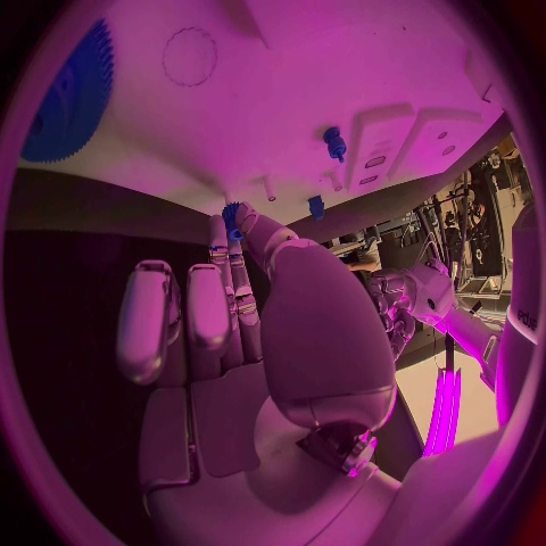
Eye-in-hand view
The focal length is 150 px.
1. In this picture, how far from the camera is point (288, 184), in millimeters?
approximately 155 mm
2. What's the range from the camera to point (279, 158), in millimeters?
approximately 114 mm
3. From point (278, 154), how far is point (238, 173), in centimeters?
approximately 3.5 cm
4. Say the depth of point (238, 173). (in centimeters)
approximately 11.7 cm
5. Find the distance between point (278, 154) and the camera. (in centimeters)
approximately 10.8 cm
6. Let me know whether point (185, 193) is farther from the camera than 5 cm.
yes
